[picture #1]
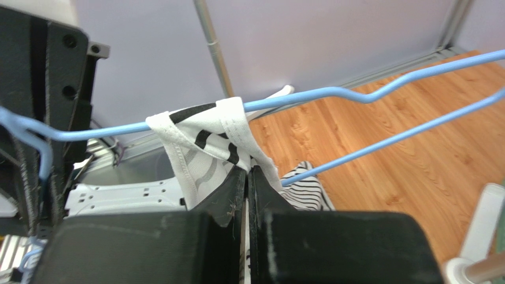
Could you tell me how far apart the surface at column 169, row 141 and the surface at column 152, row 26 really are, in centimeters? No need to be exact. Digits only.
49
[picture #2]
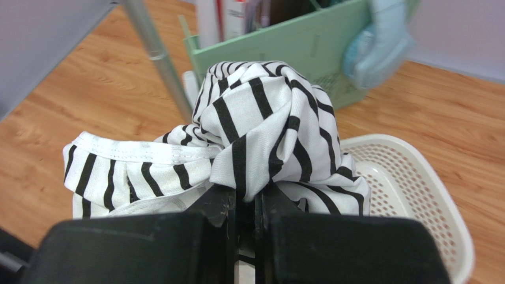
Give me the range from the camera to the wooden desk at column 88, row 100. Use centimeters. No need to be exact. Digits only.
61
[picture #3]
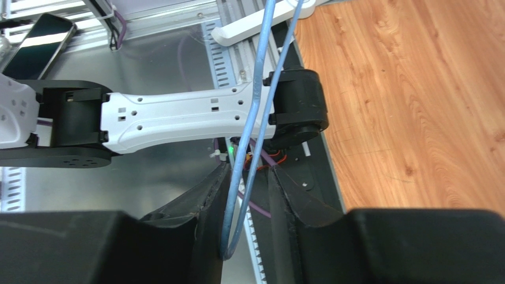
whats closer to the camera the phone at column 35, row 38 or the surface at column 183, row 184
surface at column 183, row 184
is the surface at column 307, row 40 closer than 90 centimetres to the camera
yes
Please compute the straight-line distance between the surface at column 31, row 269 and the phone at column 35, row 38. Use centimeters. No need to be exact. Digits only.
62
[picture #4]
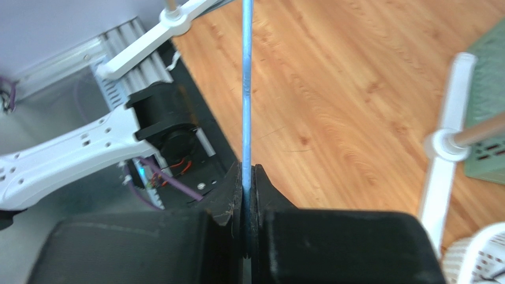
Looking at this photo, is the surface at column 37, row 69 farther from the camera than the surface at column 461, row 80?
yes
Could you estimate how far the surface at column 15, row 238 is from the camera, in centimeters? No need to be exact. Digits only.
41
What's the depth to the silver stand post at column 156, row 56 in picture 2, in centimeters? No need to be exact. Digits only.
31
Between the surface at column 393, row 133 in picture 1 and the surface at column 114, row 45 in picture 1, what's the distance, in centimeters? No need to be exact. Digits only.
65
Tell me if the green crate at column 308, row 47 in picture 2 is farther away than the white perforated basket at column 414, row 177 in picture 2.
no
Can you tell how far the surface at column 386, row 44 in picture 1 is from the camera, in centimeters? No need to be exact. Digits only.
71
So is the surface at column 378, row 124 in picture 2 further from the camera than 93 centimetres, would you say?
no
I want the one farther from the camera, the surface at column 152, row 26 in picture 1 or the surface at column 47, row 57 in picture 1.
surface at column 152, row 26 in picture 1
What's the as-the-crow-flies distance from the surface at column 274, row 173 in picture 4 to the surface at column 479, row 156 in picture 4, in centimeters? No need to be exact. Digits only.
32
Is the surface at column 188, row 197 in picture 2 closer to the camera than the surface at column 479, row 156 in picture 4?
yes
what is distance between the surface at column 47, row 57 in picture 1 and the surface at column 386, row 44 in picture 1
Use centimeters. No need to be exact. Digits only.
79
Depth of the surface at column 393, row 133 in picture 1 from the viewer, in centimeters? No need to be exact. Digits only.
59
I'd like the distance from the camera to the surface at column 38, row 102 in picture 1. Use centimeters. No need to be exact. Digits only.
15
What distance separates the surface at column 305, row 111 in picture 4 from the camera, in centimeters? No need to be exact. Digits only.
46
